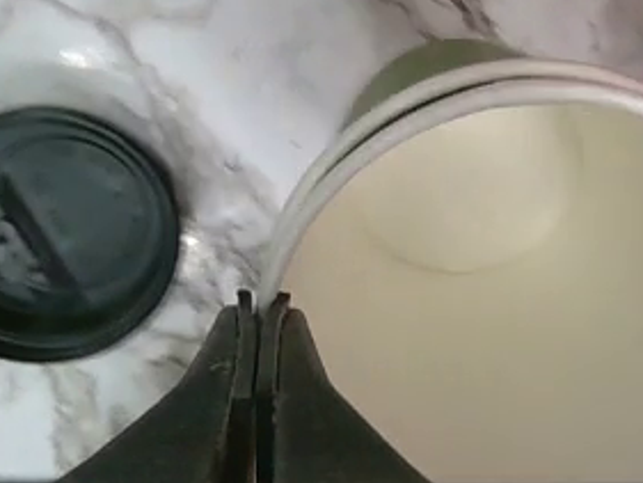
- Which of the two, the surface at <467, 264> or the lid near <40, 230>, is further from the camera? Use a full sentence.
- Of the surface at <467, 264> and the lid near <40, 230>, the one with the larger depth is the lid near <40, 230>.
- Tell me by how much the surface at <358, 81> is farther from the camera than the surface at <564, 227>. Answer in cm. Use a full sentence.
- Behind the surface at <564, 227>, at a greater camera distance, sits the surface at <358, 81>, by 11.0 centimetres.
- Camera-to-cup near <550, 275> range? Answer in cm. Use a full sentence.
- The cup near <550, 275> sits 20.0 centimetres from the camera.
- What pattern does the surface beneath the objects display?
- The surface displays a white and grey marbled pattern with darker veins.
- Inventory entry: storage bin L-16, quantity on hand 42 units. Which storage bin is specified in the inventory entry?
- Storage bin L-16.
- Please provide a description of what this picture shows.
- A dark two-fingered gripper is positioned at the rim of a large, pale, open container on a marbled surface, with a round black lid-like object to the left.
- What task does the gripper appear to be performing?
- The gripper appears to be grasping the rim of a pale, round, open container.
